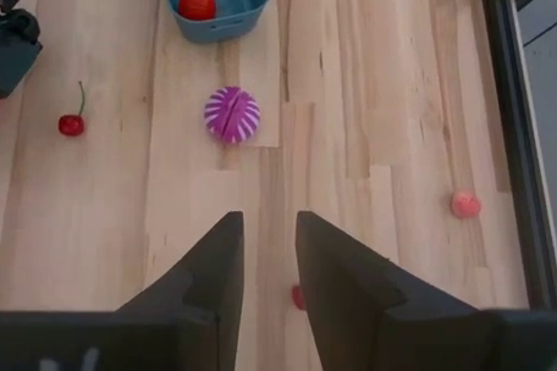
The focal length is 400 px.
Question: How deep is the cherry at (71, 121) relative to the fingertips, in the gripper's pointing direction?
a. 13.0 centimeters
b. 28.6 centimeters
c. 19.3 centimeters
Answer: b

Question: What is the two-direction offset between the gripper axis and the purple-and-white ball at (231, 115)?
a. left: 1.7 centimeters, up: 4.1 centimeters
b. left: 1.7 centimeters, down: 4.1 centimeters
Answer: b

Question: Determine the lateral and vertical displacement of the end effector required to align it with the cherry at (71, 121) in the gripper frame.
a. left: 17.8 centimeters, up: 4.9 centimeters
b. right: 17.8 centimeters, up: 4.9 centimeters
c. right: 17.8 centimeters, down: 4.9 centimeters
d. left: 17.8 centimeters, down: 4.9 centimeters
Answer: d

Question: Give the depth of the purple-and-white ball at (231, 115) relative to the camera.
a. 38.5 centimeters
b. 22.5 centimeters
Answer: a

